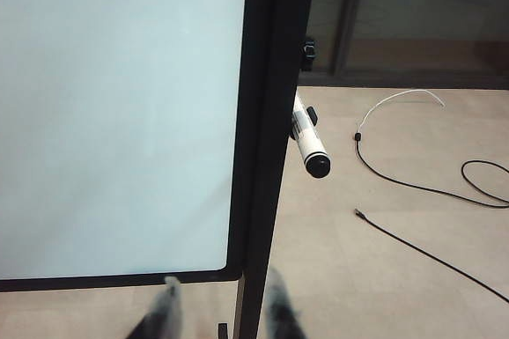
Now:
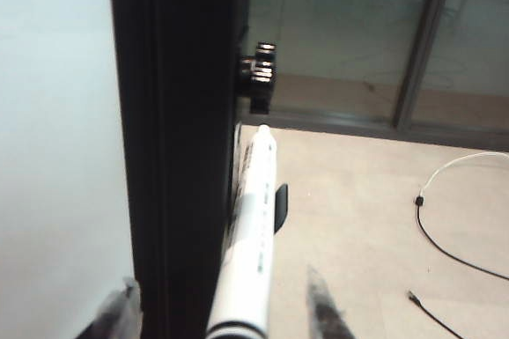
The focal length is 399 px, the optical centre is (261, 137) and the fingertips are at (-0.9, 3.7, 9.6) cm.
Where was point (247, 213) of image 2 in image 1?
[303, 117]
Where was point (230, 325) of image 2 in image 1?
[317, 152]
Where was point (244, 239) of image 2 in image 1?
[306, 127]
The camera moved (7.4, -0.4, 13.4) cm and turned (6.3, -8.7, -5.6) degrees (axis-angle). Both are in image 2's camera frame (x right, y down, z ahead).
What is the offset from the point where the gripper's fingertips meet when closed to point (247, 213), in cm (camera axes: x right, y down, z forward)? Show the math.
In image 1: (303, 117)
Lens distortion: small
Corrected for the turn = (303, 117) rotated by (-6.3, 8.7, 5.6) degrees = (365, 168)
Shift in x = 365 - 247 = 118 px
Pixels from centre = 365 - 261 = 104 px
Depth = (focal length · move right - pixels from centre · move ahead) / shift = (399 · 7.4 - 104 · 13.4) / 118 = (2952.6 - 1393.6) / 118 = 1559 / 118 = 13.2 cm
Right of the camera = (x - centre x) · depth / focal length = (247 - 261) · 13.2 / 399 = -0.5 cm
Down from the camera = (y - centre y) · depth / focal length = (213 - 137) · 13.2 / 399 = 2.5 cm
Offset = (right, down, depth) - fingertips = (-0.5, 2.5, 13.2) - (-0.9, 3.7, 9.6) = (0.4, -1.2, 3.6) cm
Between the fingers? no
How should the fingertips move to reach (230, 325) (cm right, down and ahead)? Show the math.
In image 1: (317, 152)
Lens distortion: small
Corrected for the turn = (317, 152) rotated by (-6.3, 8.7, 5.6) degrees = (378, 206)
Shift in x = 378 - 230 = 148 px
Pixels from centre = 378 - 261 = 117 px
Depth = (focal length · move right - pixels from centre · move ahead) / shift = (399 · 7.4 - 117 · 13.4) / 148 = (2952.6 - 1567.8) / 148 = 1384.8 / 148 = 9.4 cm
Right of the camera = (x - centre x) · depth / focal length = (230 - 261) · 9.4 / 399 = -0.7 cm
Down from the camera = (y - centre y) · depth / focal length = (325 - 137) · 9.4 / 399 = 4.4 cm
Offset = (right, down, depth) - fingertips = (-0.7, 4.4, 9.4) - (-0.9, 3.7, 9.6) = (0.2, 0.7, -0.2) cm
Between the fingers? yes
